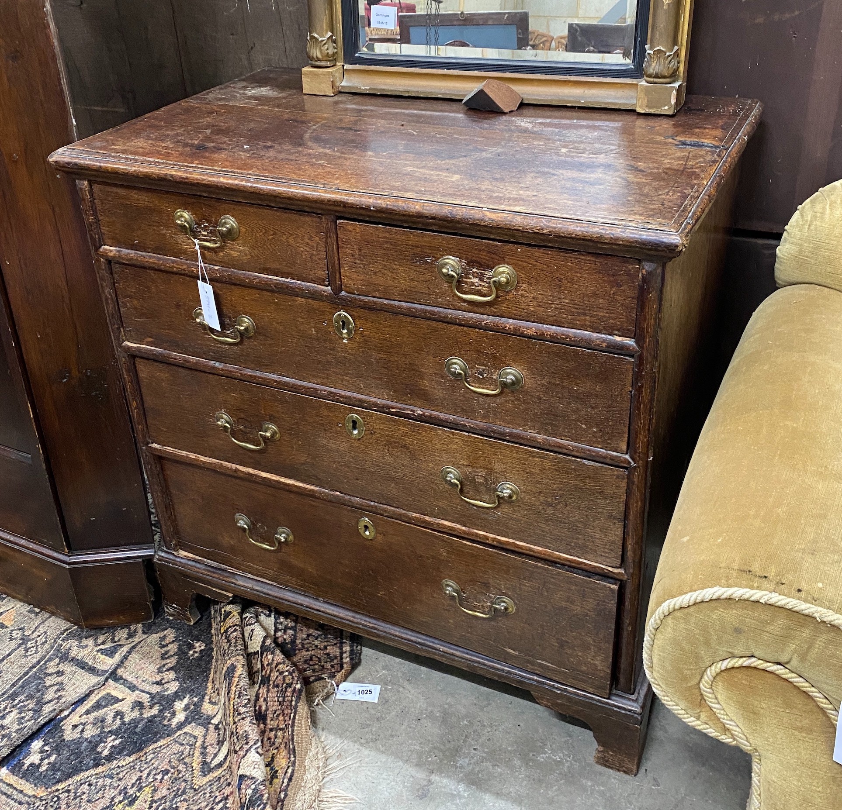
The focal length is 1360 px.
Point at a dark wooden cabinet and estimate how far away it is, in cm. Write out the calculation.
Position in the image: (420, 363)
Edge pixels: (112, 130), (657, 544)
Span in the image = sqrt((657 - 112)**2 + (544 - 130)**2) = 684 px
Real span ~ 110.9 cm
Depth = focal length * real span / span in the image = 1360 * 110.9 / 684 = 220.5 cm
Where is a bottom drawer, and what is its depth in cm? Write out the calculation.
Position in the image: (402, 575)
Edge pixels: (172, 498), (611, 642)
Span in the image = sqrt((611 - 172)**2 + (642 - 498)**2) = 462 px
Real span ~ 81.0 cm
Depth = focal length * real span / span in the image = 1360 * 81.0 / 462 = 238.4 cm
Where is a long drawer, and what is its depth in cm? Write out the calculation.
Position in the image: (392, 356)
Edge pixels: (118, 298), (627, 407)
Span in the image = sqrt((627 - 118)**2 + (407 - 298)**2) = 521 px
Real span ~ 82.2 cm
Depth = focal length * real span / span in the image = 1360 * 82.2 / 521 = 214.6 cm
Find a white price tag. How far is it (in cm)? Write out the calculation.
Position in the image: (206, 294)
Edge pixels: (195, 239), (217, 330)
Span in the image = sqrt((217 - 195)**2 + (330 - 239)**2) = 94 px
Real span ~ 15.6 cm
Depth = focal length * real span / span in the image = 1360 * 15.6 / 94 = 225.7 cm
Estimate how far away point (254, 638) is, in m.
2.631
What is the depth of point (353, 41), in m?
2.437
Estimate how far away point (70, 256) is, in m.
2.393
